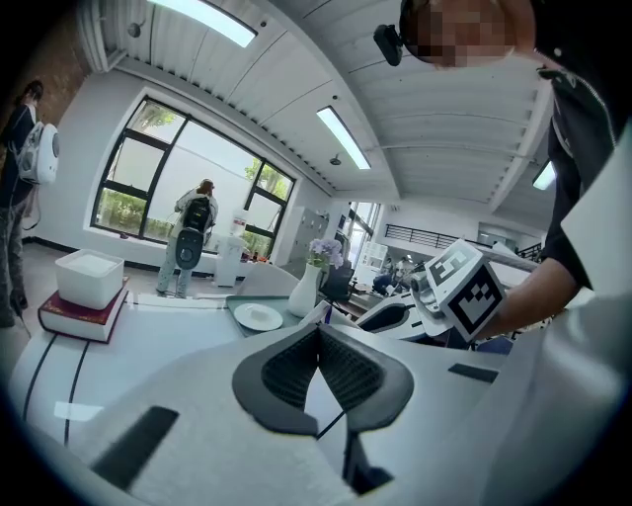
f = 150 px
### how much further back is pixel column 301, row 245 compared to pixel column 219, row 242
2.1 ft.

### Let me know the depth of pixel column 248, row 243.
10.1 ft.

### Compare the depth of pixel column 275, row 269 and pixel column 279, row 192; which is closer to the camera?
Pixel column 275, row 269.

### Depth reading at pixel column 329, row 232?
13.6 ft.

